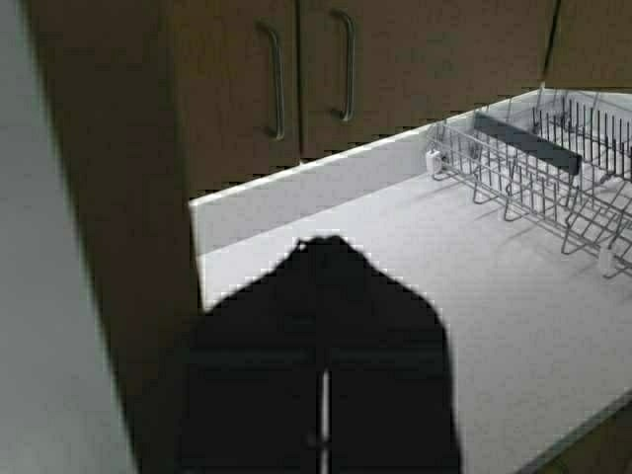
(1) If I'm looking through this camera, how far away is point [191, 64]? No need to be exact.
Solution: 0.70m
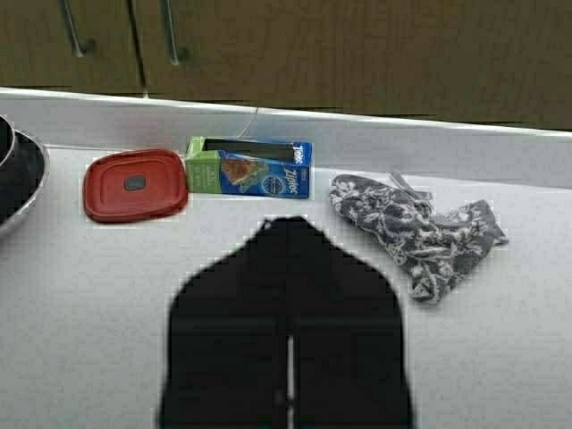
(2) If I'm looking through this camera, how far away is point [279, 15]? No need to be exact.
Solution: 0.42m
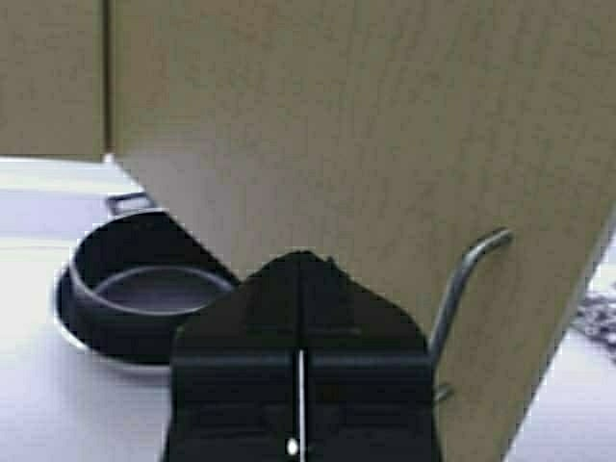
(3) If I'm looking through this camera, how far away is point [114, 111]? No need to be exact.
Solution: 0.57m
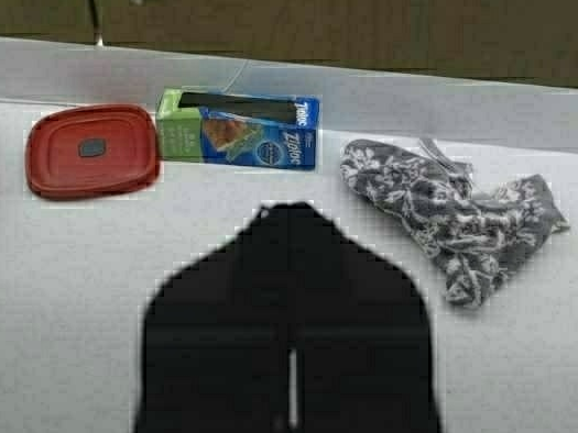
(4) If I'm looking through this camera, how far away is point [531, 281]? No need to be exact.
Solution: 0.71m
